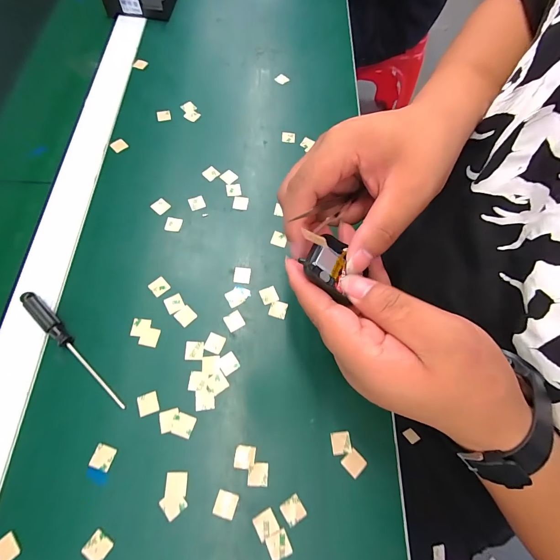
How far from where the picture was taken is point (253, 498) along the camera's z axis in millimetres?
236

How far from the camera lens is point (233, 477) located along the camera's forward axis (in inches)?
9.49

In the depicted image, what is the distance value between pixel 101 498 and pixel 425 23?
1216mm

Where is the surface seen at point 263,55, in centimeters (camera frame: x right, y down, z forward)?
(-2.3, -31.5, 44.0)

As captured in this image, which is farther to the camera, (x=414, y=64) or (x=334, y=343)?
(x=414, y=64)

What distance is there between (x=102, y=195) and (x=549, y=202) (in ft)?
1.26

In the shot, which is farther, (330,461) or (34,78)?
(34,78)

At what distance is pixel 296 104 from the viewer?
0.40m

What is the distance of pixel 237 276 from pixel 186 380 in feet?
0.34

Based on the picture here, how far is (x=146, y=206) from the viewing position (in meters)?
0.33

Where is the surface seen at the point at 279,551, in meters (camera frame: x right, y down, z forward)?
(0.000, 0.194, 0.225)

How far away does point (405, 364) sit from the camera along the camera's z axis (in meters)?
0.17

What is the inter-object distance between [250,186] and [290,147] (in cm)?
7.7

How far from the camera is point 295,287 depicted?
0.20 meters

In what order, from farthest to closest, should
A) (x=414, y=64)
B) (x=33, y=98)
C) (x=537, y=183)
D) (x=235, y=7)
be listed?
(x=414, y=64) > (x=235, y=7) > (x=33, y=98) > (x=537, y=183)

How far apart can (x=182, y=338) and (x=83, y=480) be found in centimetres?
12.3

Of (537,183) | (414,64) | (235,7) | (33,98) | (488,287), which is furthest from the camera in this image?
(414,64)

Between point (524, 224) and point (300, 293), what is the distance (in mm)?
169

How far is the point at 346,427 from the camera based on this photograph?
261 millimetres

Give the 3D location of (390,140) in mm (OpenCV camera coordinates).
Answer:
(68, -85, 193)

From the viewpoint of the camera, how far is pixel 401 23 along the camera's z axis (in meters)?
0.85

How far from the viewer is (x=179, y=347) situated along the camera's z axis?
0.909ft

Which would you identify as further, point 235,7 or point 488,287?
point 235,7
